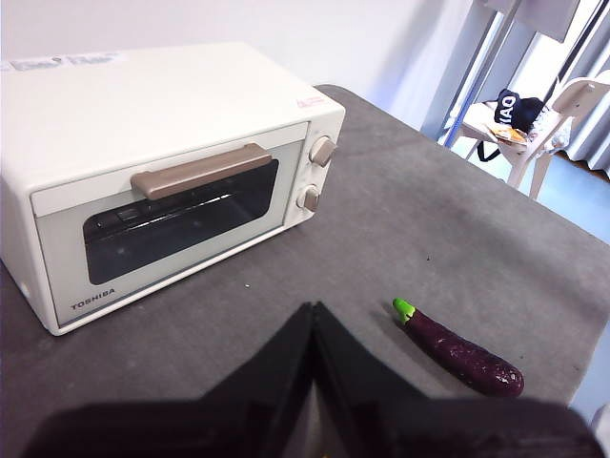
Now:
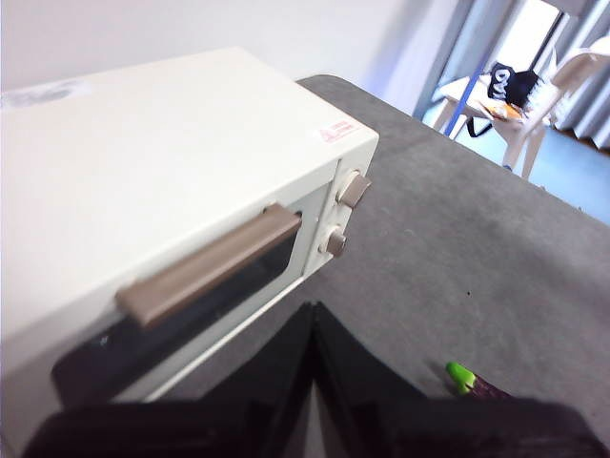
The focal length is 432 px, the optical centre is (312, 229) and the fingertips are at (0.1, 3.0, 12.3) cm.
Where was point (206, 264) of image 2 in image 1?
[197, 169]
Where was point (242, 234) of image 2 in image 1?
[226, 157]
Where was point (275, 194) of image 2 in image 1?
[254, 136]
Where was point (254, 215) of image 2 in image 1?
[236, 147]
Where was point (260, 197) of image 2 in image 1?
[241, 134]
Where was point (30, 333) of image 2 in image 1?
[69, 185]
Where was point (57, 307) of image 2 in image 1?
[88, 173]
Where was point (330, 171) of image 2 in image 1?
[301, 130]
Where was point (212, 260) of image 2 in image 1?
[202, 167]
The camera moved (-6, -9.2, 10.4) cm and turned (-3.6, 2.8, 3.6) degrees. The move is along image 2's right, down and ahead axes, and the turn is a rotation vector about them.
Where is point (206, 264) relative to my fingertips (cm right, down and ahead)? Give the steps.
In image 1: (197, 169)
Lens distortion: small
With the camera's turn undone = (197, 169) rotated by (3.6, -2.8, -3.6) degrees = (168, 148)
Disparity in y = 148 - 264 = -116 px
Pixels from centre = 148 - 229 = -81 px
Depth = (focal length · move down - pixels from centre · move ahead) / disparity = (432 · (-9.2) - (-81) · 10.4) / (-116) = (-3974.4 - (-842.4)) / (-116) = -3132 / (-116) = 27.0 cm
Right of the camera = (x - centre x) · depth / focal length = (206 - 312) · 27.0 / 432 = -6.6 cm
Down from the camera = (y - centre y) · depth / focal length = (264 - 229) · 27.0 / 432 = 2.2 cm
From the fingertips = (right, down, depth) - fingertips = (-6.6, 2.2, 27.0) - (0.1, 3.0, 12.3) = (-6.7, -0.8, 14.7) cm
Would closing now pinch that exact spot? no
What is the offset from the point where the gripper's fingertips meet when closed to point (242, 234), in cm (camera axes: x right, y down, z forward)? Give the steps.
In image 1: (226, 157)
Lens distortion: small
With the camera's turn undone = (226, 157) rotated by (3.6, -2.8, -3.6) degrees = (197, 134)
Disparity in y = 134 - 234 = -100 px
Pixels from centre = 134 - 229 = -95 px
Depth = (focal length · move down - pixels from centre · move ahead) / disparity = (432 · (-9.2) - (-95) · 10.4) / (-100) = (-3974.4 - (-988)) / (-100) = -2986.4 / (-100) = 29.9 cm
Right of the camera = (x - centre x) · depth / focal length = (242 - 312) · 29.9 / 432 = -4.8 cm
Down from the camera = (y - centre y) · depth / focal length = (234 - 229) · 29.9 / 432 = 0.3 cm
From the fingertips = (right, down, depth) - fingertips = (-4.8, 0.3, 29.9) - (0.1, 3.0, 12.3) = (-4.9, -2.7, 17.6) cm
Would closing now pinch that exact spot? no
